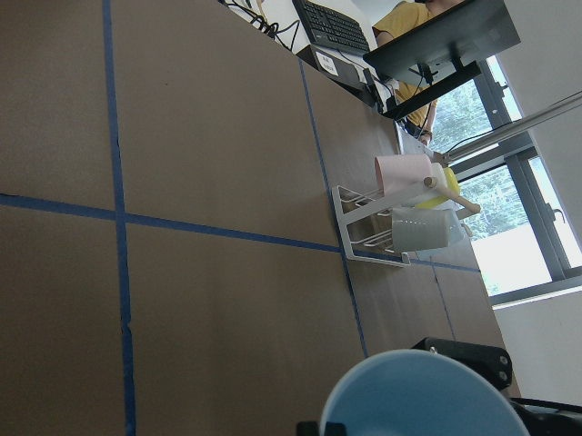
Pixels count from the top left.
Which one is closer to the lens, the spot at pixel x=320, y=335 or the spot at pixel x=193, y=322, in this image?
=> the spot at pixel x=193, y=322
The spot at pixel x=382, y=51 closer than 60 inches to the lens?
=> yep
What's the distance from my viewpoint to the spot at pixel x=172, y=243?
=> 17.3 inches
